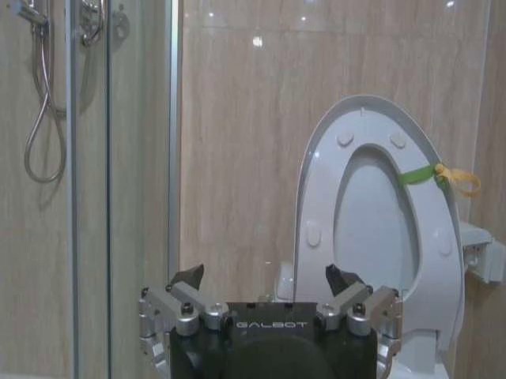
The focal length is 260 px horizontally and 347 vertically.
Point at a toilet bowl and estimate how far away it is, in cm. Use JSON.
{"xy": [385, 230], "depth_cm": 67.4}
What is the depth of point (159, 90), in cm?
89.3
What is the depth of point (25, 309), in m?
1.010
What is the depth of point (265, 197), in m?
0.982
